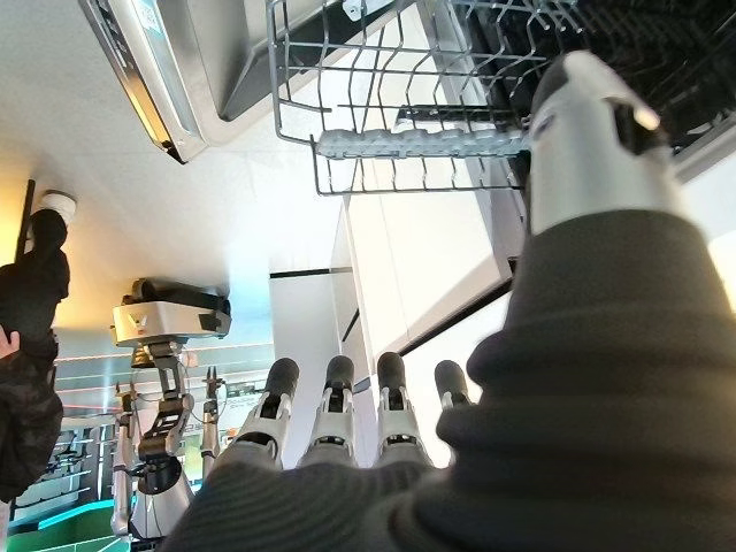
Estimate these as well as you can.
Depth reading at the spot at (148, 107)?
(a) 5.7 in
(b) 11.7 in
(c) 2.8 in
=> b
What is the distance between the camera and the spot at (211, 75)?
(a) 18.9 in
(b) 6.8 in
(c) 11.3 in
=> c
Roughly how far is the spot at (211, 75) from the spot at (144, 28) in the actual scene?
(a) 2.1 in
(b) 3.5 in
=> a
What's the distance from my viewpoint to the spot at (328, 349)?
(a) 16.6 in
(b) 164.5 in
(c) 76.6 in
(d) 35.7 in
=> c
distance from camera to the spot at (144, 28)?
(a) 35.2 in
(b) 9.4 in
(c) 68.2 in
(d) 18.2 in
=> b
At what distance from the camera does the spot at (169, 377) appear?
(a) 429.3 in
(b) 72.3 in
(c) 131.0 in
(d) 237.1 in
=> b
